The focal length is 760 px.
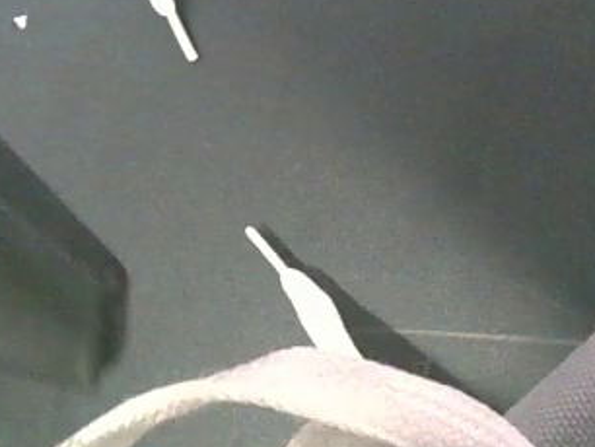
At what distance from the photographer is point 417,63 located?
182 millimetres

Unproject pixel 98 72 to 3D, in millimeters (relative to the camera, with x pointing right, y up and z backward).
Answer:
(-62, 48, -253)

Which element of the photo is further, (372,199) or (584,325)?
(372,199)

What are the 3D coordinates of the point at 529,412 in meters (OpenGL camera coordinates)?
(0.034, -0.028, -0.109)

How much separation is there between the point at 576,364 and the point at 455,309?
56 mm

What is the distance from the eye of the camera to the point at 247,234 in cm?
20.4

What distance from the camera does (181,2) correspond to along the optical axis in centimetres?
23.5

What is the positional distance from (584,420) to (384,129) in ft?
0.322

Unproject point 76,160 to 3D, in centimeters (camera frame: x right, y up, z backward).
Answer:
(-6.9, 2.0, -25.2)

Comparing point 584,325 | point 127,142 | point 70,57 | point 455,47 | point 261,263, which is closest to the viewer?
point 584,325

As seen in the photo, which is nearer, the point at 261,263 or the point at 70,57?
the point at 261,263

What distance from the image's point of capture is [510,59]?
16.7 centimetres

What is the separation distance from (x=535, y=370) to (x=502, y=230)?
3.1cm

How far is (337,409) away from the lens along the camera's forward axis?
88mm

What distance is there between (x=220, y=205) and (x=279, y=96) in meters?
0.033

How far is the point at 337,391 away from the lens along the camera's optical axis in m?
0.089

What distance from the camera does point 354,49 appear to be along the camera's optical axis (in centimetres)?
19.3

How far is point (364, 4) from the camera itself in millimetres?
194

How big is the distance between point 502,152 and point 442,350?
4.6cm

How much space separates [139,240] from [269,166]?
0.050 metres

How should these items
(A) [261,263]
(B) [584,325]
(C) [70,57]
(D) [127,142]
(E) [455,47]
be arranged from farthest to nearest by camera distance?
(C) [70,57] → (D) [127,142] → (A) [261,263] → (E) [455,47] → (B) [584,325]

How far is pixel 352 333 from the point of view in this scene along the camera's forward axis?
0.179 meters
